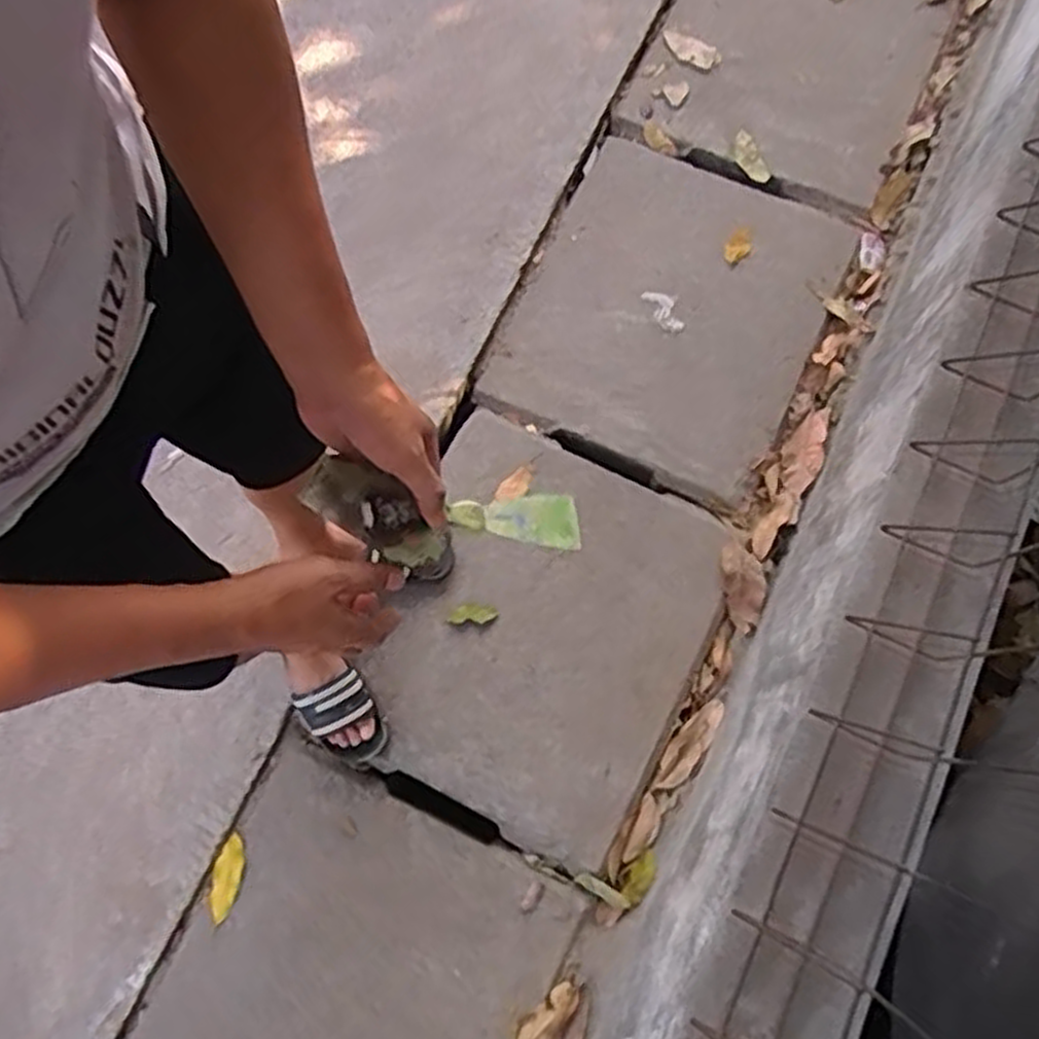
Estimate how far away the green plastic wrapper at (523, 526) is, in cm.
64.8
